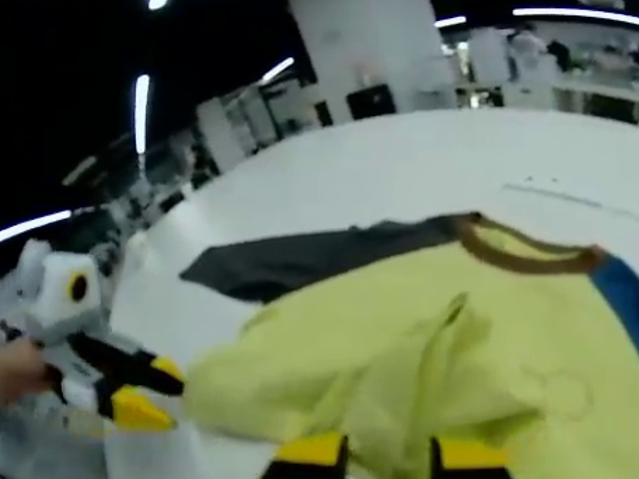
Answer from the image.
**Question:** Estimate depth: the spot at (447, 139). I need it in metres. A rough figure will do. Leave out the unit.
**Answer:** 0.58

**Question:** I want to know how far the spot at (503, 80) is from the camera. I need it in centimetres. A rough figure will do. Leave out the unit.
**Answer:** 168

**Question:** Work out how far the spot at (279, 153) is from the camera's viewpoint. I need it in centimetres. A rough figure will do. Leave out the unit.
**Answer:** 131

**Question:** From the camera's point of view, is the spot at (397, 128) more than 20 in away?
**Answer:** yes

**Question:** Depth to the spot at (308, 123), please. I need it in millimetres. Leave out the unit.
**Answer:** 5313

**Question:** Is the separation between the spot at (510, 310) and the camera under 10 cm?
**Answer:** no

